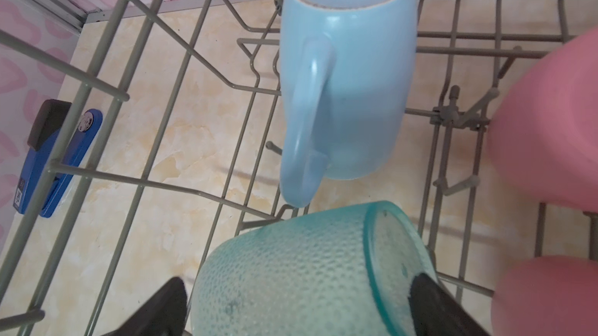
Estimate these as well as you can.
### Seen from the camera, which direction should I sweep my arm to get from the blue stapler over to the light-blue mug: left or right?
Right

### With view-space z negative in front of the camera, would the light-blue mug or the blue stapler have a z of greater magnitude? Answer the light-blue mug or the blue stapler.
The blue stapler

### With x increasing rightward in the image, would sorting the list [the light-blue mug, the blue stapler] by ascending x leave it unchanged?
No

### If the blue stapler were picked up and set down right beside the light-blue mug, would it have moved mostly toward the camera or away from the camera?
Toward the camera

